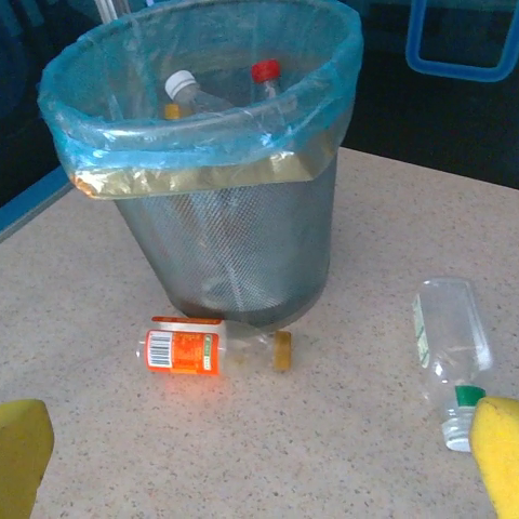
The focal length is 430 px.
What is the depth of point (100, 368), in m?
0.485
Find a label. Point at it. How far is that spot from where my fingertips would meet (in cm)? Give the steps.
Where the fingertips would meet: pixel (259, 421), depth: about 9.3 cm
Label: pixel (173, 351), depth: about 42.4 cm
Forward = object depth - fingertip depth = 42.4 - 9.3 = 33.1 cm
Right of the fingertips: about -8.1 cm
Down from the fingertips: about 5.3 cm
Distance = sqrt(forward^2 + right^2 + down^2) = sqrt(33.1^2 + (-8.1)^2 + 5.3^2) = 34.5 cm
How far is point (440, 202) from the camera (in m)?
0.595
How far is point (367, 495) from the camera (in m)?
0.363
